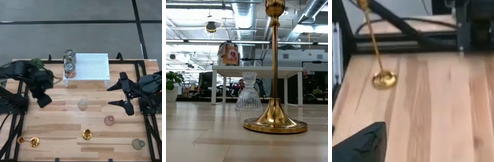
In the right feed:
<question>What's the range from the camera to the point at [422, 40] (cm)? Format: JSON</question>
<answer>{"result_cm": 76.1}</answer>
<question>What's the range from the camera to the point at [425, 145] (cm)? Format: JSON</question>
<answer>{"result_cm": 57.5}</answer>
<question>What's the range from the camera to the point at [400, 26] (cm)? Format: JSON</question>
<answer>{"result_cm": 73.4}</answer>
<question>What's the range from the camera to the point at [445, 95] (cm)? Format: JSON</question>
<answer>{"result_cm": 66.7}</answer>
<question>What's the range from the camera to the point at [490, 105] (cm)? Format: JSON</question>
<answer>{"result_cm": 62.9}</answer>
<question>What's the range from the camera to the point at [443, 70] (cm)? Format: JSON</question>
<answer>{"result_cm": 73.3}</answer>
